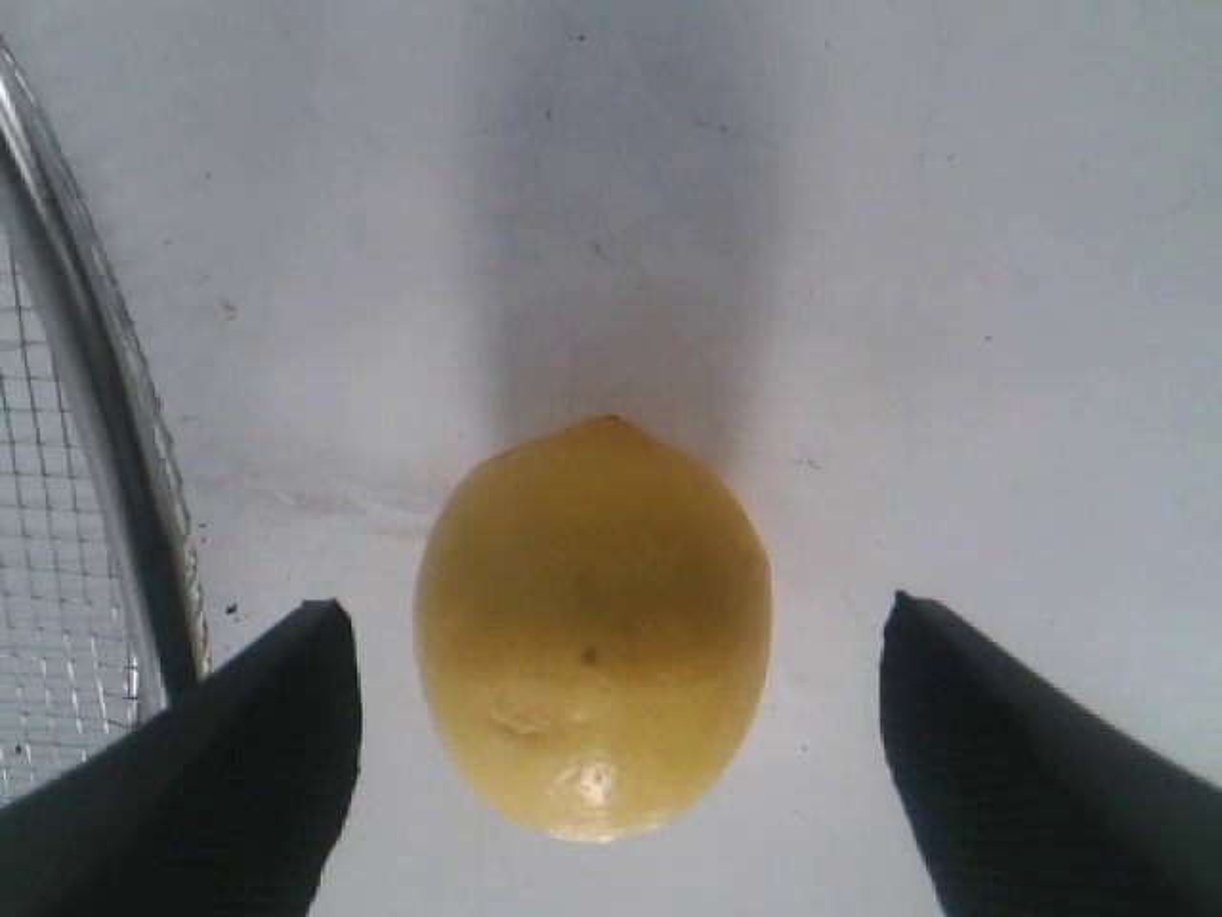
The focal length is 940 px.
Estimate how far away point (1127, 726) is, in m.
0.174
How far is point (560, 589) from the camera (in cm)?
12.4
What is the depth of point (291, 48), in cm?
16.7
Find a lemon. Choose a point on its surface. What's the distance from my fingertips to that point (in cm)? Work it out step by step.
Where the fingertips would meet: at (621, 666), depth ≈ 12.0 cm
Lemon: at (596, 593), depth ≈ 12.3 cm
Forward = object depth − fingertip depth = 12.3 − 12.0 = 0.3 cm
Right of the fingertips ≈ -0.3 cm
Down from the fingertips ≈ -0.9 cm
Straight-line distance = √(forward² + right² + down²) = √(0.3² + (-0.3)² + (-0.9)²) = 1.0 cm
